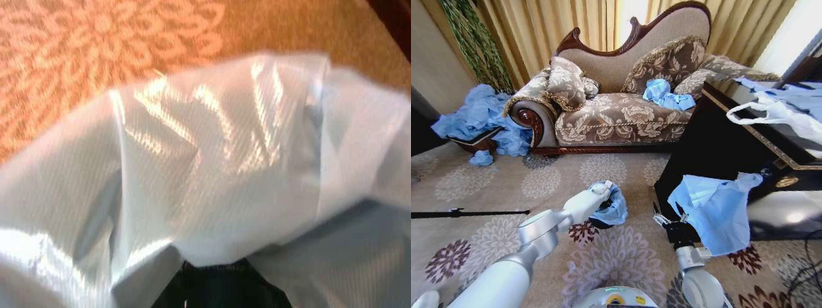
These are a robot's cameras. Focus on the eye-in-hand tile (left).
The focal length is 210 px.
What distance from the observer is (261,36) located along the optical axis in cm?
38.9

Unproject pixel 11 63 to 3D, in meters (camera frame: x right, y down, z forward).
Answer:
(-0.369, -0.130, 0.389)

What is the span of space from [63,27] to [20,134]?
17.2 cm

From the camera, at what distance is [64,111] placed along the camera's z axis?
0.362 metres

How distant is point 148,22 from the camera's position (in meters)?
0.404

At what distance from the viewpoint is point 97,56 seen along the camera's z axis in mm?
388

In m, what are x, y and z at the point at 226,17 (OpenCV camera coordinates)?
(0.034, -0.200, 0.403)

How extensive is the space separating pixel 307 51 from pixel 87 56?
0.404 meters

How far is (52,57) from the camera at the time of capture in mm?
390

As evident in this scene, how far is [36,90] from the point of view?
0.375 m

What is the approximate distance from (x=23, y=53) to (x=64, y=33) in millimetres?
79

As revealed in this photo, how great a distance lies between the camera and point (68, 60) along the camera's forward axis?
15.23 inches

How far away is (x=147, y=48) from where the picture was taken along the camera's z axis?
389 millimetres

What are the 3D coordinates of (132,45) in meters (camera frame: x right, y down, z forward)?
(-0.143, -0.157, 0.392)

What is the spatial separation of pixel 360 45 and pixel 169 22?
1.167 feet

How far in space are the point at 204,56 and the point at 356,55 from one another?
274mm

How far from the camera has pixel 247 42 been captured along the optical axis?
1.269 ft

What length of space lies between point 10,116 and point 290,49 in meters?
0.502
